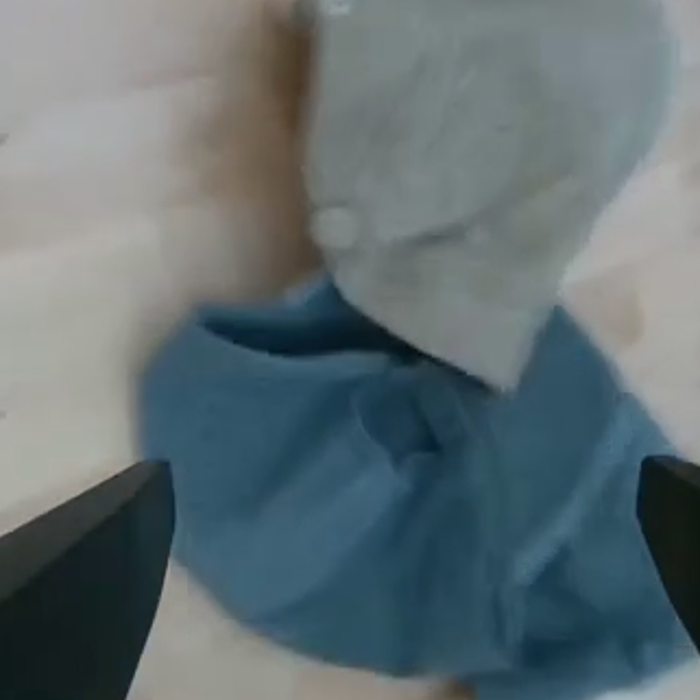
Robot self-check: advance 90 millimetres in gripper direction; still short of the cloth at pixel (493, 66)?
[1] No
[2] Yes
2
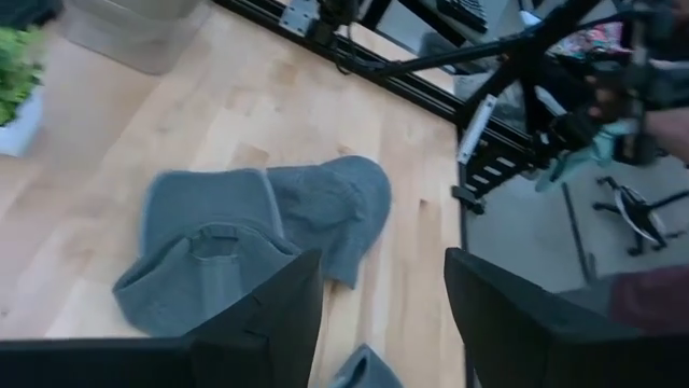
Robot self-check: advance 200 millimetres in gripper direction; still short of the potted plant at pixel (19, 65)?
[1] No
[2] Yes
2
